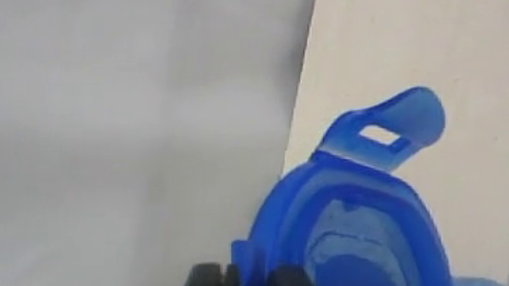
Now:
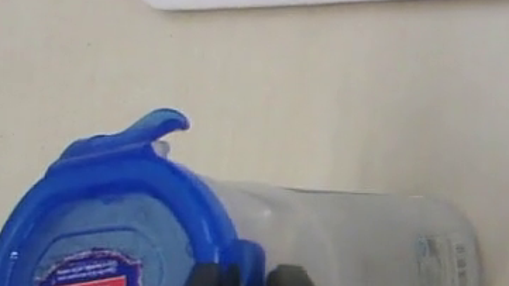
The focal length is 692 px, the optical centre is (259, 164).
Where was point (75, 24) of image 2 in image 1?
[443, 60]
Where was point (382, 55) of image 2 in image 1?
out of view
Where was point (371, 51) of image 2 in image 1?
out of view
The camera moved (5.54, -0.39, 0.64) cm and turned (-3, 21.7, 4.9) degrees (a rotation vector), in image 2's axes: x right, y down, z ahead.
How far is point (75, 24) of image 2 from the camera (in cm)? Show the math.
Same point in image 1: (443, 60)
Lens distortion: small
Without the rotation = (443, 60) rotated by (3, -21.7, -4.9) degrees = (166, 21)
Parallax in x = 166 - 75 = 91 px
Pixels from centre = 166 - 259 = -93 px
Depth = (focal length × move right - pixels from centre × move ahead) / parallax = (692 × 5.54 - (-93) × 0.64) / 91 = (3833.68 - (-59.52)) / 91 = 3893.2 / 91 = 42.8 cm
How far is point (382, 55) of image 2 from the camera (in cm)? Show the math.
Same point in image 1: out of view, so can't triangulate
Estimated depth ≈ 30.9 cm
